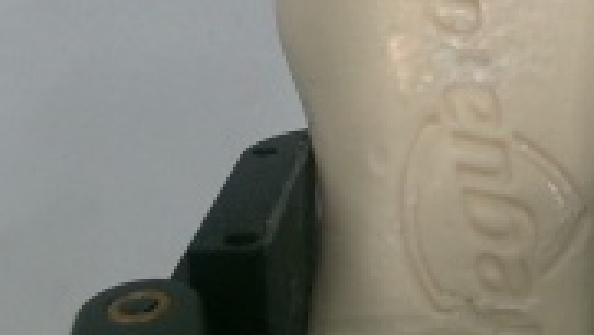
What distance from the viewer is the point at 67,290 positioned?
170 millimetres

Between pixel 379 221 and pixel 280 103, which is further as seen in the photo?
pixel 280 103

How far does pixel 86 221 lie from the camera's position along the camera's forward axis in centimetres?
17.3

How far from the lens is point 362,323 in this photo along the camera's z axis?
80mm

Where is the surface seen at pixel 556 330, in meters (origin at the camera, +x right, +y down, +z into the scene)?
(0.029, 0.018, 0.075)

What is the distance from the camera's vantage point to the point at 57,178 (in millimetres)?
176

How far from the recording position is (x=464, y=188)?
0.257 ft

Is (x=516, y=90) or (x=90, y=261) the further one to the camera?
(x=90, y=261)

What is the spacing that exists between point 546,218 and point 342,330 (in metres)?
0.027

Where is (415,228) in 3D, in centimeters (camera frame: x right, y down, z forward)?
(1.3, 0.7, 7.9)

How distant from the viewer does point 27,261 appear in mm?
172

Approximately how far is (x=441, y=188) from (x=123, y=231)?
10.9cm

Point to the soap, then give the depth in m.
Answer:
(467, 241), 0.078 m

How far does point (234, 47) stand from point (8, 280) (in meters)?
0.074

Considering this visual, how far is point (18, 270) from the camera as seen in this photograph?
172 millimetres

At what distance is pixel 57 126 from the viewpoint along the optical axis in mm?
178

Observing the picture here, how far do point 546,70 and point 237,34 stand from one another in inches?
4.41
